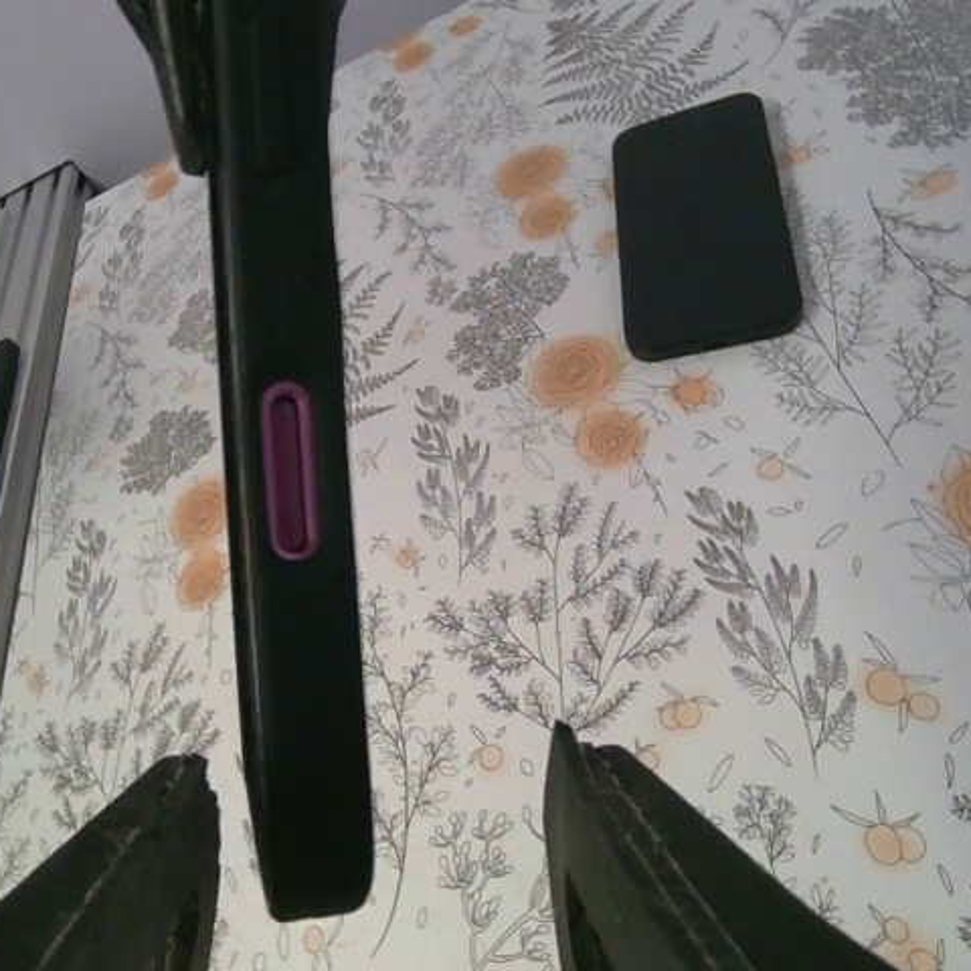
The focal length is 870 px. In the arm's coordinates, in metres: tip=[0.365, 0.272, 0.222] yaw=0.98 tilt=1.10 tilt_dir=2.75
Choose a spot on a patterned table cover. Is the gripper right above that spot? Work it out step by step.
Patterned table cover: pixel (832, 555)
Going straight down, the gripper lands at: (397, 802)
Gap right in the image ≈ 0.078 m
Gap up in the image ≈ 0.130 m
Image right, in the arm's axes = (cos(yaw), sin(yaw)) = (cos(0.98), sin(0.98)) = (0.557, 0.830)
Image up, in the arm's axes = (-sin(yaw), cos(yaw)) = (-0.830, 0.557)
Move = gap right × image right + gap up × image up = 0.078 × (0.557, 0.830) + 0.130 × (-0.830, 0.557) = (-0.064, 0.137) m
Goal = tip + move = (0.365, 0.272) + (-0.064, 0.137) = (0.301, 0.409) m
Length of the move = √((-0.064)² + 0.137²) = 0.151 m
Lined up (within 0.02 m)? 0.151 ≥ 0.02, so no
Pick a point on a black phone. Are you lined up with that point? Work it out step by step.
Black phone: pixel (713, 294)
Going straight down, the gripper lands at: (397, 802)
Gap right in the image ≈ 0.065 m
Gap up in the image ≈ 0.259 m
Image right, in the arm's axes = (cos(yaw), sin(yaw)) = (cos(0.98), sin(0.98)) = (0.557, 0.830)
Image up, in the arm's axes = (-sin(yaw), cos(yaw)) = (-0.830, 0.557)
Move = gap right × image right + gap up × image up = 0.065 × (0.557, 0.830) + 0.259 × (-0.830, 0.557) = (-0.179, 0.198) m
Goal = tip + move = (0.365, 0.272) + (-0.179, 0.198) = (0.186, 0.470) m
Length of the move = √((-0.179)² + 0.198²) = 0.267 m
Lined up (within 0.02 m)? 0.267 ≥ 0.02, so no
